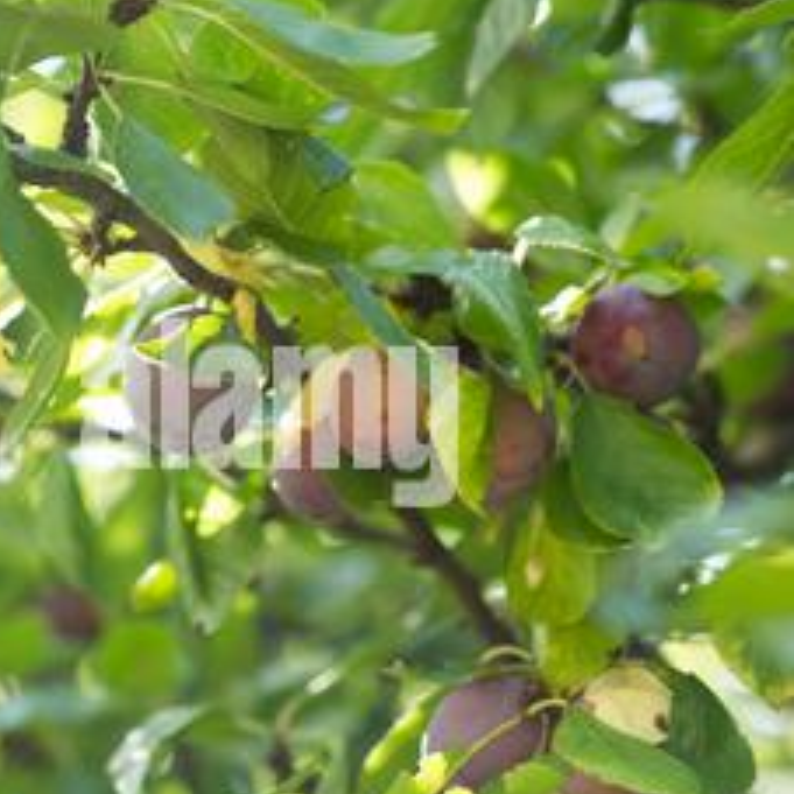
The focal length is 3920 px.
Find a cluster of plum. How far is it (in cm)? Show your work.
Location: (400, 403)
Opposite edges: (141, 424), (694, 362)
Size in pixels = sqrt((694 - 141)^2 + (424 - 362)^2) = 556 px
Physical size: about 14.7 cm
Depth = focal length * physical size / size in pixels = 3920 * 14.7 / 556 = 103.6 cm
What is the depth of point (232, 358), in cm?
104.2
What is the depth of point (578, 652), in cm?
105.0
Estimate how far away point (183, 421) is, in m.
1.041
